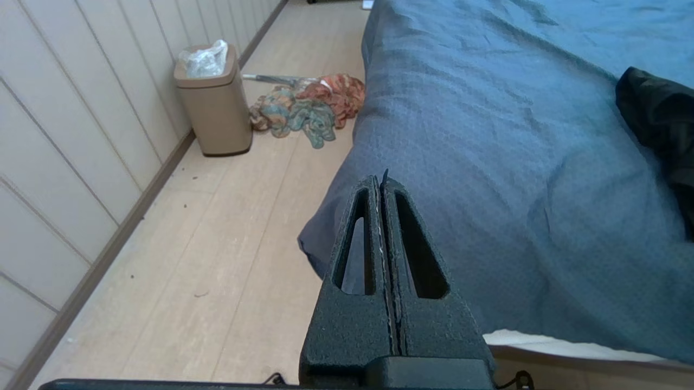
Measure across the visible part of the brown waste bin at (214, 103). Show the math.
Real size ~ 19.0 cm
Opposite edges: (186, 110), (244, 97)
Size in the image = sqrt((244 - 186)**2 + (110 - 97)**2) = 59 px
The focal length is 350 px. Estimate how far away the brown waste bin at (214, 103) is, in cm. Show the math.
Depth = focal length * real size / size in the image = 350 * 19.0 / 59 = 112.7 cm
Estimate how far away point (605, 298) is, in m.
0.375
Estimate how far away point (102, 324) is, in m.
0.926
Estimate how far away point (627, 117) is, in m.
0.397
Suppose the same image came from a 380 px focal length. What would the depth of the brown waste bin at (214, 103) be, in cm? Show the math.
Depth = focal length * real size / size in the image = 380 * 19.0 / 59 = 122.4 cm
